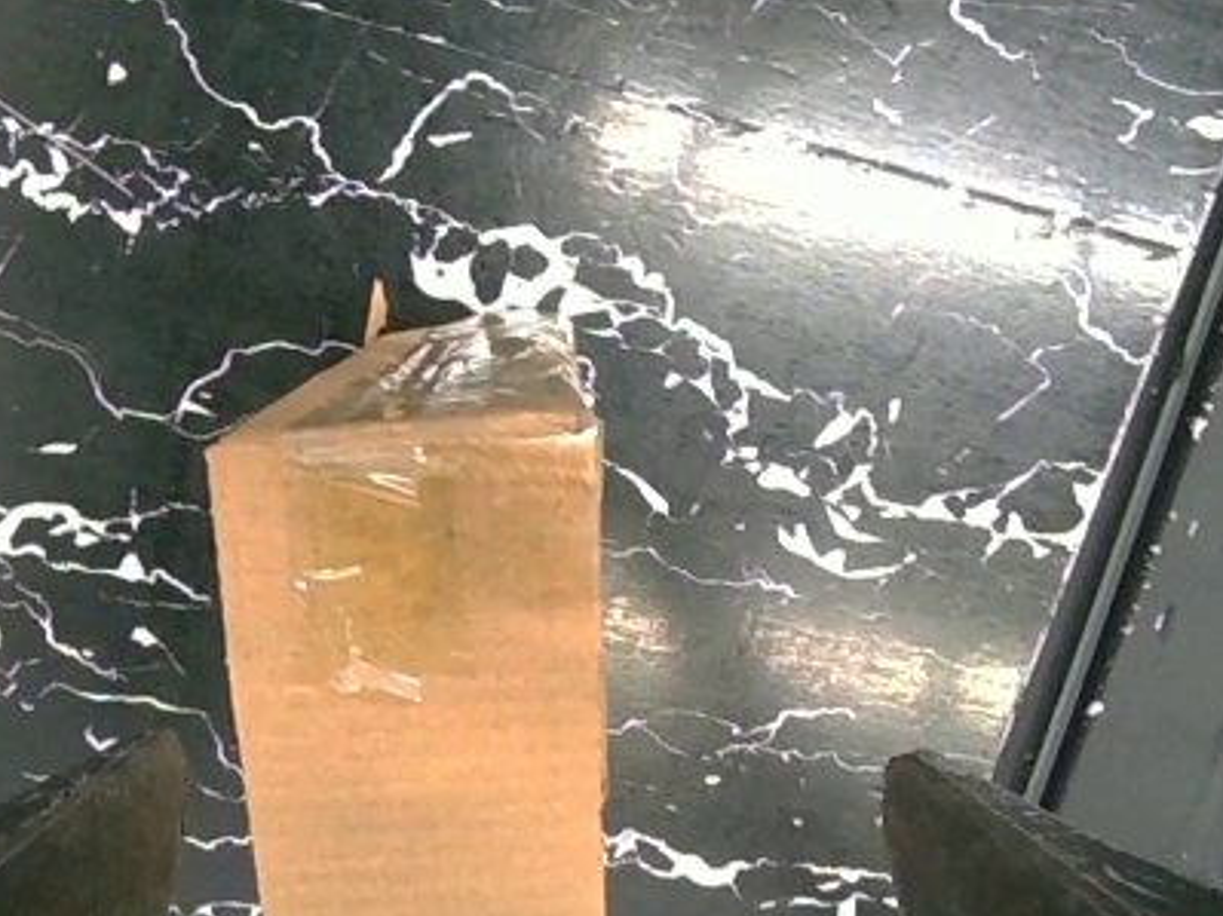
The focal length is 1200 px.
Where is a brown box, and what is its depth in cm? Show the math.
Position in the image: (409, 507)
Opposite edges: (232, 681), (600, 667)
Size in pixels = √((600 - 232)² + (681 - 667)²) = 368 px
Actual size ≈ 5.0 cm
Distance = focal length · actual size / size in pixels = 1200 · 5.0 / 368 = 16.3 cm
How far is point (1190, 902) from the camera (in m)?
0.09
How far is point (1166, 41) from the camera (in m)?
0.30
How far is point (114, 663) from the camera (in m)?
0.36
